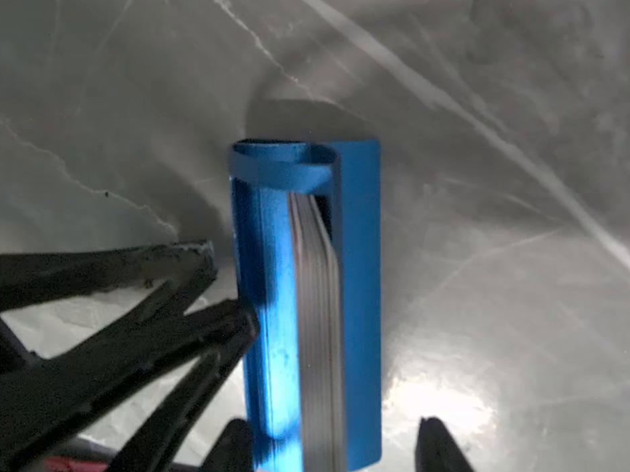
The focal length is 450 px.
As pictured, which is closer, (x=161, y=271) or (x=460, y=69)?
(x=460, y=69)

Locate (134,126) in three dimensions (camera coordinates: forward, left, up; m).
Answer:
(0.157, 0.064, 0.037)

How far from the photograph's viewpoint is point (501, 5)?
0.115 metres

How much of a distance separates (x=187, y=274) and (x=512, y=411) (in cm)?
11.2

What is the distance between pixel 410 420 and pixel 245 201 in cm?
8.8

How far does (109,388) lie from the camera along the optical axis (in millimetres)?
112

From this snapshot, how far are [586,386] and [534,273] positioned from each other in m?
0.036

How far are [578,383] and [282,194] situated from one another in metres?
0.103

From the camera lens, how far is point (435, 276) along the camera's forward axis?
14.1 centimetres

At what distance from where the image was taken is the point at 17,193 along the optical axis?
0.180 meters

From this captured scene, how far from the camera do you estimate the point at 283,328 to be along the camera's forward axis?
148 mm

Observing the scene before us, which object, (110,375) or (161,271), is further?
(161,271)

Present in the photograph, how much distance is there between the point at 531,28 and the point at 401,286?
78 mm

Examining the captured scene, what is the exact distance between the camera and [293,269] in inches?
5.47

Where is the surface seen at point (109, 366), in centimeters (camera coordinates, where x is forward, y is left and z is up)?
(11.5, 5.1, -2.9)

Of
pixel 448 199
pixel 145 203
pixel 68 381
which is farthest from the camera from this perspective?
pixel 145 203

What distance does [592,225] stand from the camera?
0.125 m

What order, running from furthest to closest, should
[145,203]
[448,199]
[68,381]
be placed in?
[145,203] > [448,199] > [68,381]

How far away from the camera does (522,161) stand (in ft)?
0.411

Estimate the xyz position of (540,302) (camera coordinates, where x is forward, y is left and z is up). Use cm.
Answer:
(13.5, -6.6, -1.8)

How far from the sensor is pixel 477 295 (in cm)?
14.0

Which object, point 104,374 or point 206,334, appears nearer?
point 104,374

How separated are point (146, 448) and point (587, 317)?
0.129 m
